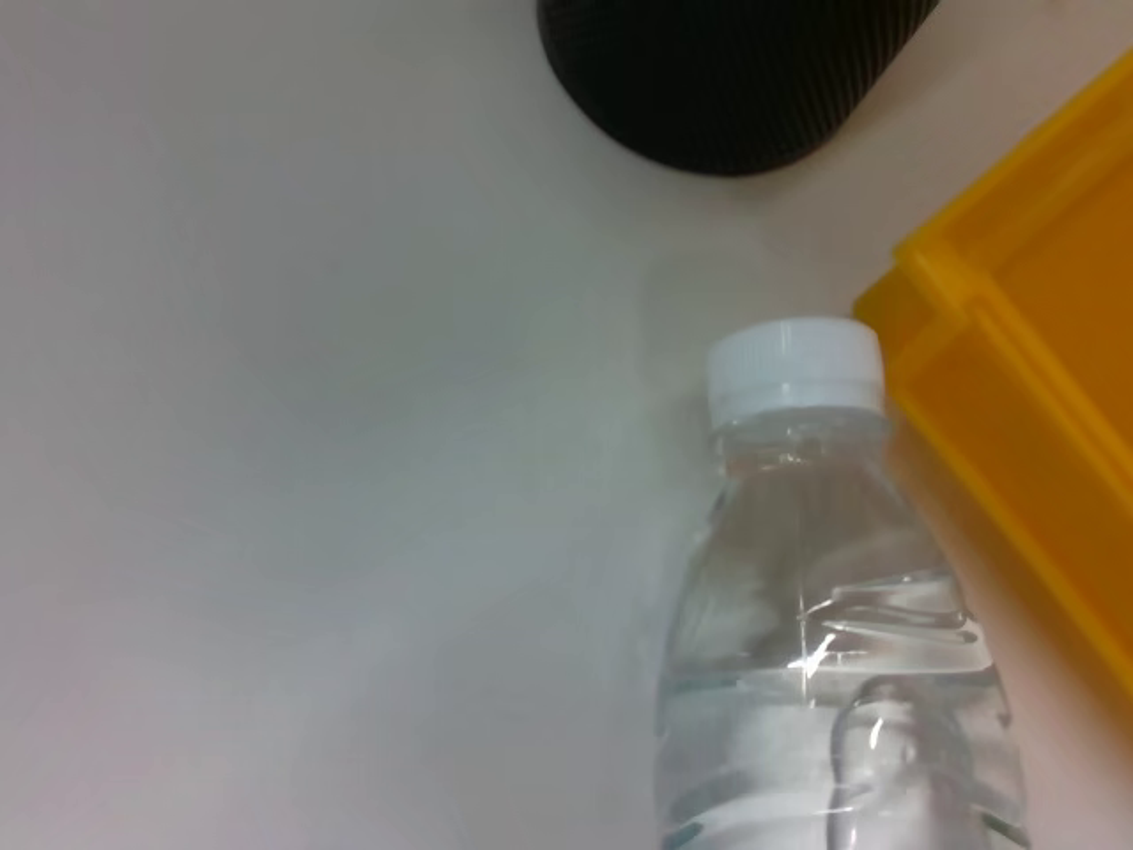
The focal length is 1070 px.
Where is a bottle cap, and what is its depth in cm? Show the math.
Location: (788, 363)
Edges: (709, 377), (880, 362)
Span in pixels = √((880 − 709)² + (377 − 362)²) = 172 px
Real span ≈ 3.0 cm
Depth = focal length × real span / span in pixels = 1070 × 3.0 / 172 = 18.7 cm
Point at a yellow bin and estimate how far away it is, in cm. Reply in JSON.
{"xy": [1001, 314], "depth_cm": 17.3}
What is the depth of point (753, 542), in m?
0.19
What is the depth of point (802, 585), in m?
0.18
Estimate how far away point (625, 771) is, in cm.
20.4
